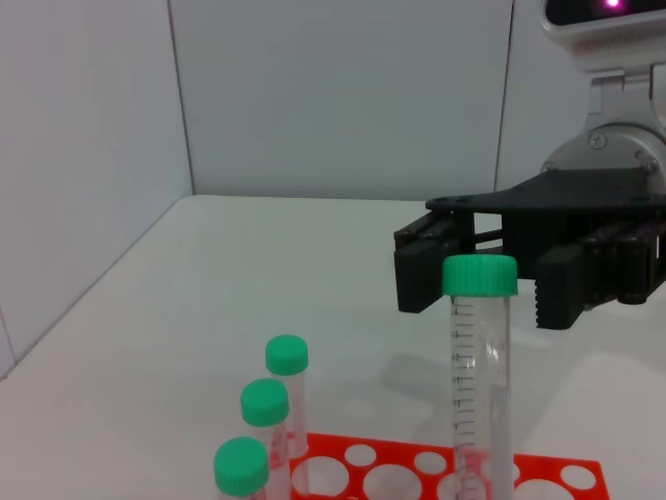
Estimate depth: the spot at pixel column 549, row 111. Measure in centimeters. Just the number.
70.1
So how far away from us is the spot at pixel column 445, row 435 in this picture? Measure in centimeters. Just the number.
41.5
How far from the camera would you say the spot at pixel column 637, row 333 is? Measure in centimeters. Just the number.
51.8
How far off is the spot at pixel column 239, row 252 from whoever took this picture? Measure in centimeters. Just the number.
65.0
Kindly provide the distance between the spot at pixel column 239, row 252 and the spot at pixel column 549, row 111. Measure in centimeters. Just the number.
37.2
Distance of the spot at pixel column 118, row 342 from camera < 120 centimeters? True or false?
true
